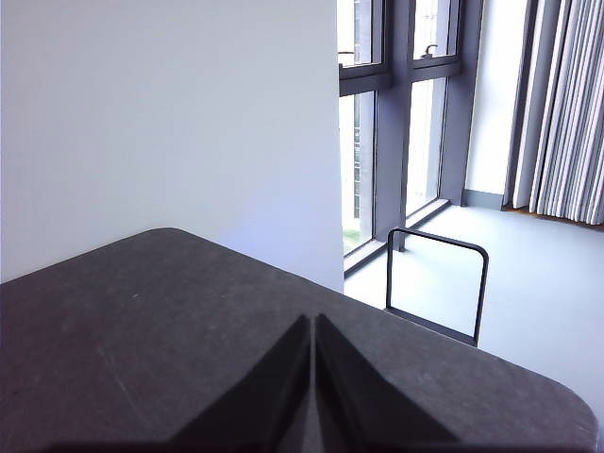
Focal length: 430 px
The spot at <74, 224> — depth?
About 76.9 cm from the camera.
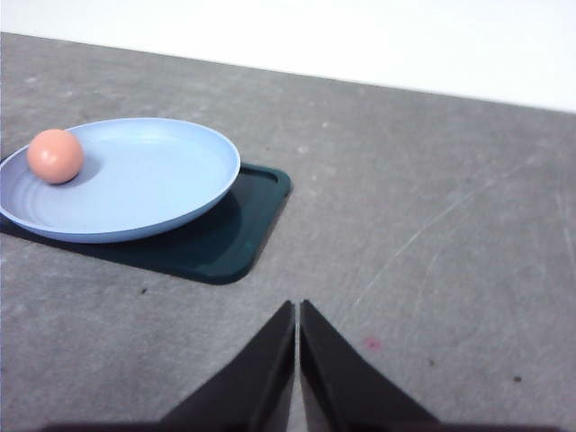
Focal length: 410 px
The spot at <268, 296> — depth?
About 29.2 cm from the camera.
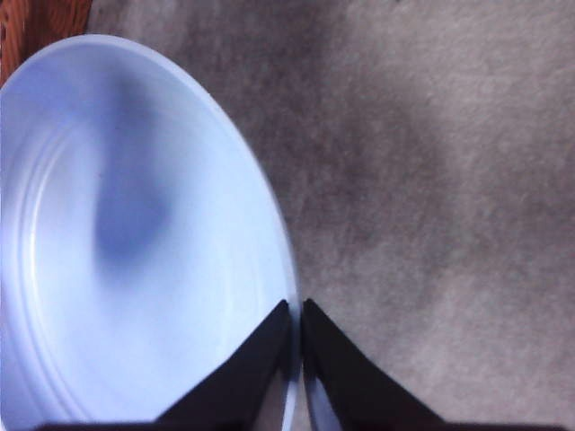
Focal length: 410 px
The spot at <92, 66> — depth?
About 14.7 cm from the camera.
